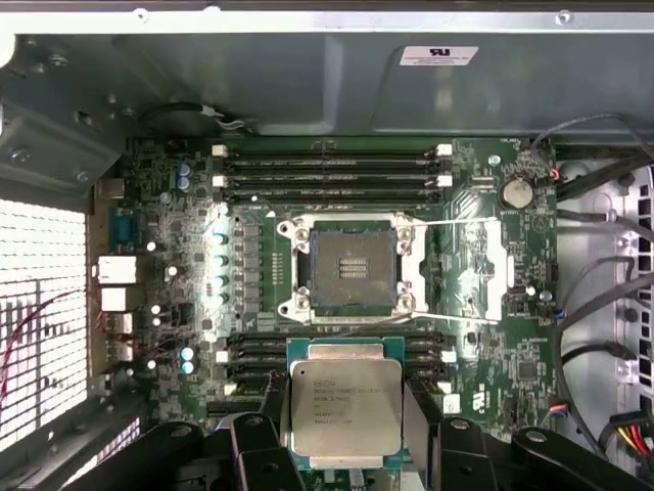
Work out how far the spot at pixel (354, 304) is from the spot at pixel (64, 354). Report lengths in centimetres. 17.4 cm or so.
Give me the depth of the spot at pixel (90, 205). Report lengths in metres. I'd estimate 0.248 m.
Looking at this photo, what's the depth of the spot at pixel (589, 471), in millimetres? I'd say 88 mm.
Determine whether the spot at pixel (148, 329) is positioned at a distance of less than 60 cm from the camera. Yes
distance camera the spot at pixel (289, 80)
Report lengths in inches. The camera is 7.9 in from the spot at pixel (289, 80).
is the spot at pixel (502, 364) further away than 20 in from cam No
